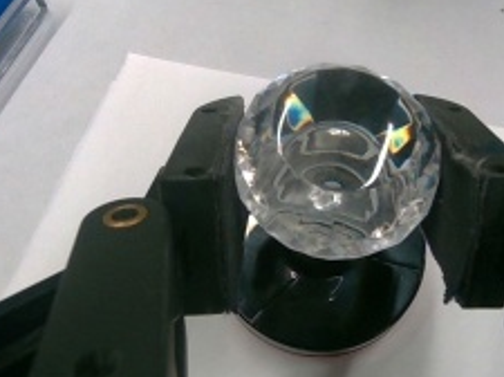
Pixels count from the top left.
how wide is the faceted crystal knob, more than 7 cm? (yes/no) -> No
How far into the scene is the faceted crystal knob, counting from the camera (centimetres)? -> 8.1 cm, roughly.
